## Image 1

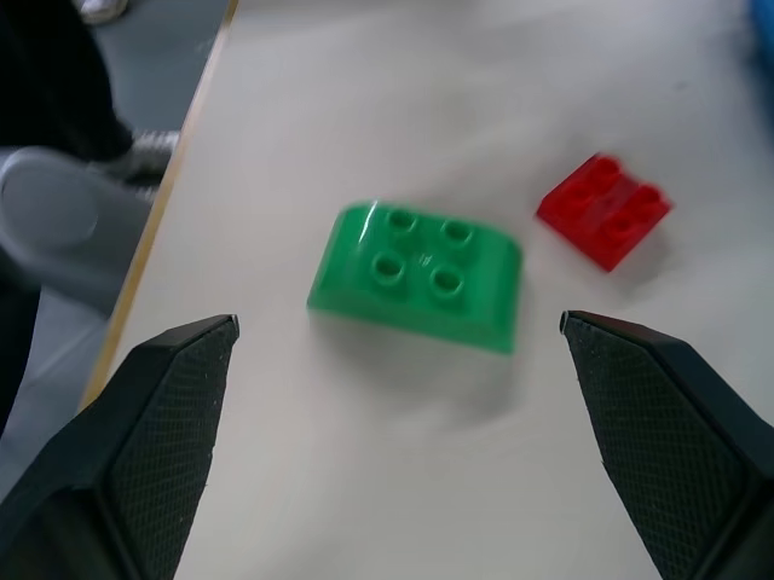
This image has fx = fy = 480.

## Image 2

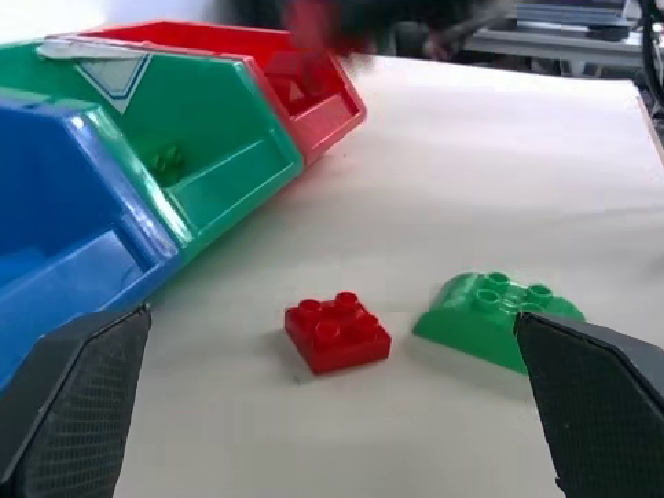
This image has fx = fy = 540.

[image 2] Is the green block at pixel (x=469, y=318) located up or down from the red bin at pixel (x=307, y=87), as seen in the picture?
down
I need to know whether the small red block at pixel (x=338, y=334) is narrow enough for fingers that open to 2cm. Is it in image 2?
nope
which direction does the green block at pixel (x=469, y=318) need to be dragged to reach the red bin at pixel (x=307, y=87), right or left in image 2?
left
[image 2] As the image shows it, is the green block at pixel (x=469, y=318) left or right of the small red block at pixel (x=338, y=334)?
right
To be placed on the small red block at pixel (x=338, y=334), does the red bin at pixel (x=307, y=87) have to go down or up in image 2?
down
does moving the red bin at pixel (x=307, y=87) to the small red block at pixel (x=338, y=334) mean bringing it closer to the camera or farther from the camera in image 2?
closer
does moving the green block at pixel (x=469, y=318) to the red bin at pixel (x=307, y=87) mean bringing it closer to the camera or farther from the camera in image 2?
farther
